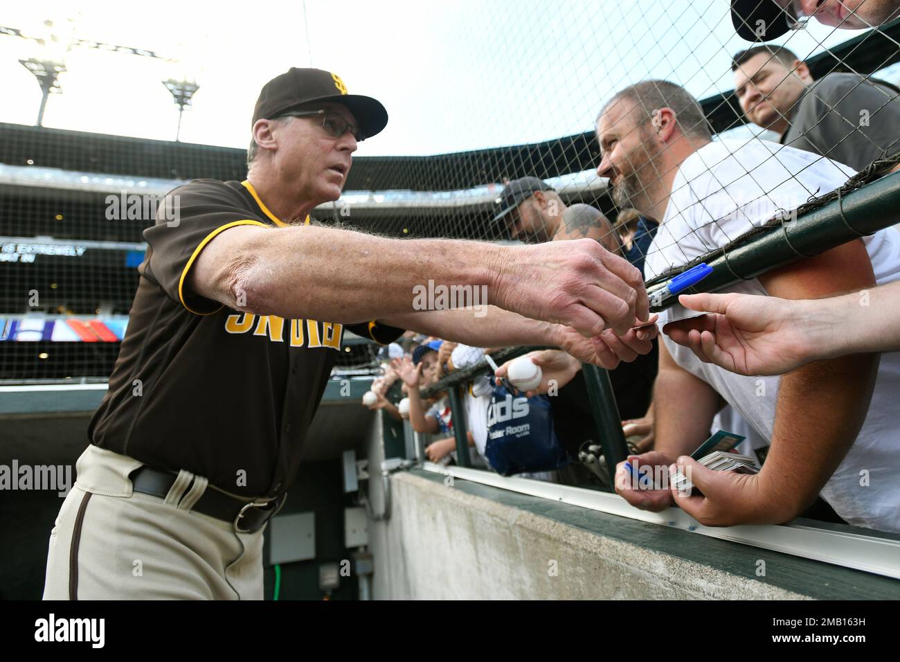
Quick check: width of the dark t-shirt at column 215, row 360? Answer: 21 in.
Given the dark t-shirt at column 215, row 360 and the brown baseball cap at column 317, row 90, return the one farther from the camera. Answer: The brown baseball cap.
